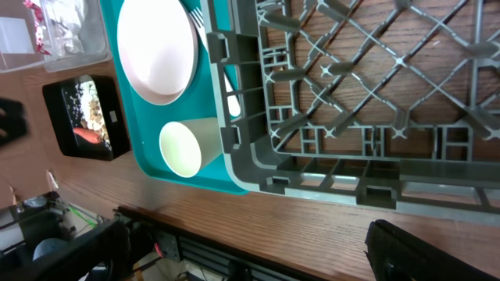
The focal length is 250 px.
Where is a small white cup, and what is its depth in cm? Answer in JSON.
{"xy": [190, 136], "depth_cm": 32.0}
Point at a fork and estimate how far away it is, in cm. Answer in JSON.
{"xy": [195, 14], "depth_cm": 36.0}
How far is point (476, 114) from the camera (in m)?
0.21
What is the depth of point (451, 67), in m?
0.23
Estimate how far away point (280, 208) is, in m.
0.39
